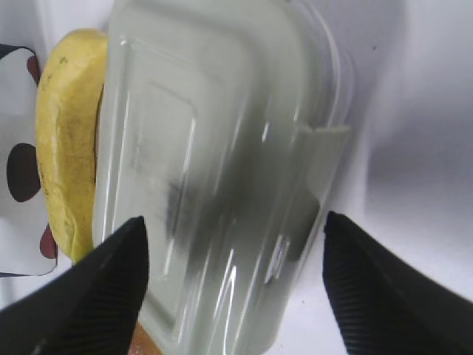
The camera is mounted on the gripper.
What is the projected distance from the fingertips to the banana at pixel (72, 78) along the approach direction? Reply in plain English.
Something like 13.7 cm.

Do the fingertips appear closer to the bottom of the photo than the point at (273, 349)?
No.

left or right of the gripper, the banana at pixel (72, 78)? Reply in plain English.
Easy: left.

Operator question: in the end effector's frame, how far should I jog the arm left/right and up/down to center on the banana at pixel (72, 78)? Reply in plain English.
Move the gripper 10.0 cm left and 2.7 cm up.

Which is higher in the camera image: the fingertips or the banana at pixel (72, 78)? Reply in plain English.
The banana at pixel (72, 78) is higher in the camera image.

